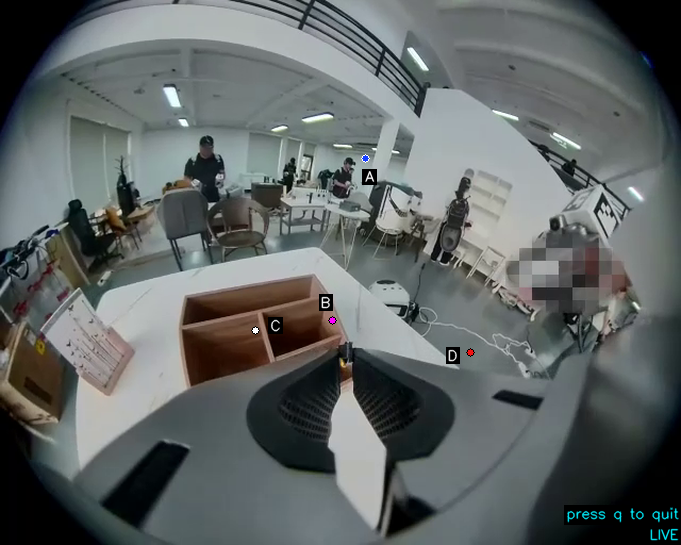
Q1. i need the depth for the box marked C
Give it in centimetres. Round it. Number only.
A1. 19

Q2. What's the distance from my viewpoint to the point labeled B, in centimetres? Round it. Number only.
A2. 22

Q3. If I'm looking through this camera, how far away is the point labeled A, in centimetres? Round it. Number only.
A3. 429

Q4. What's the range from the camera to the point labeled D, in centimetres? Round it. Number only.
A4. 121

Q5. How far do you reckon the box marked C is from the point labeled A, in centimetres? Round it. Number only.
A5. 546

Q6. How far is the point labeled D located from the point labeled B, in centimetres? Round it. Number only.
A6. 174

